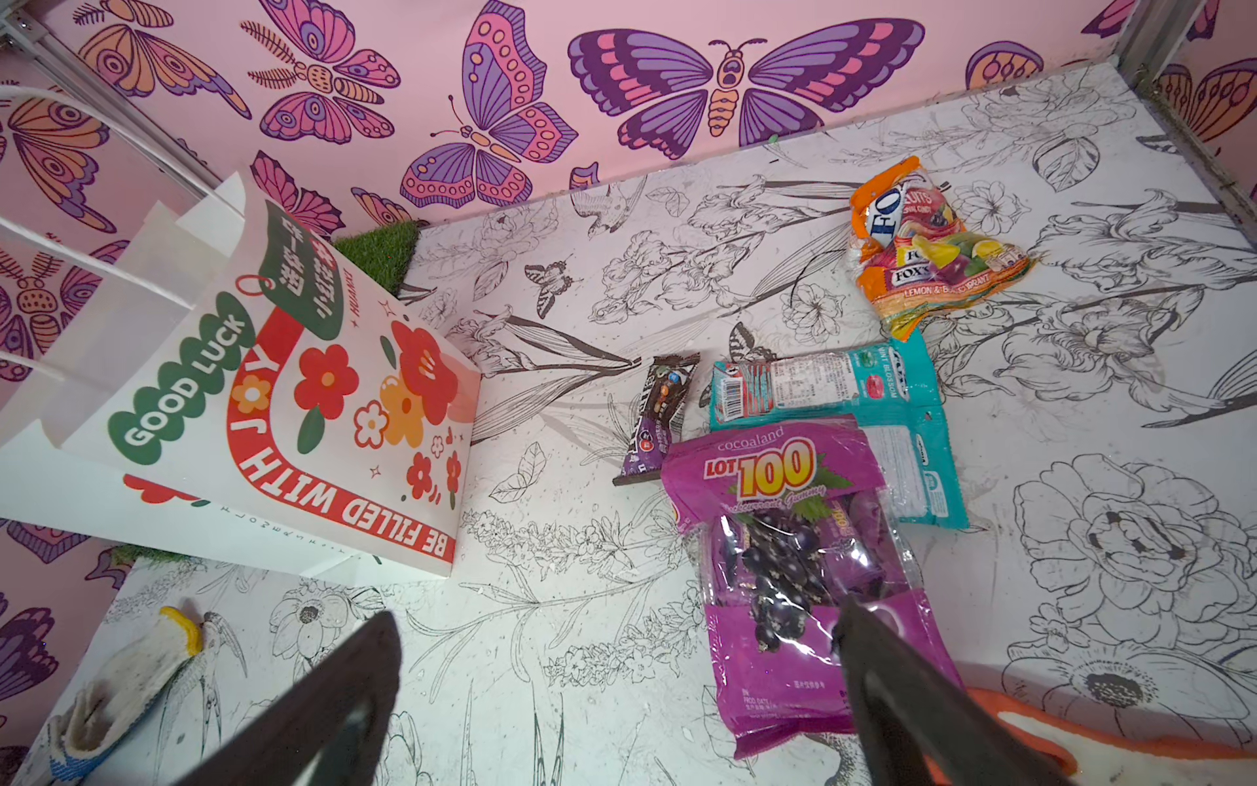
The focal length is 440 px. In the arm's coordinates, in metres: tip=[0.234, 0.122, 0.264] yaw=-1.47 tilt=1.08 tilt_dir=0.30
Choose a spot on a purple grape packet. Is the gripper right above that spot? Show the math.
Purple grape packet: at (779, 489)
Spot straight below the gripper: (744, 675)
Error right in the image ≈ 0.039 m
Error up in the image ≈ 0.087 m
Image right, in the arm's axes = (cos(yaw), sin(yaw)) = (cos(-1.47), sin(-1.47)) = (0.101, -0.995)
Image up, in the arm's axes = (-sin(yaw), cos(yaw)) = (0.995, 0.101)
Move = error right × image right + error up × image up = 0.039 × (0.101, -0.995) + 0.087 × (0.995, 0.101) = (0.091, -0.030) m
New position = tip + move = (0.234, 0.122) + (0.091, -0.030) = (0.325, 0.092) m
Length of the move = √(0.091² + (-0.030)²) = 0.096 m
Lined up (within 0.02 m)? 0.096 ≥ 0.02, so no
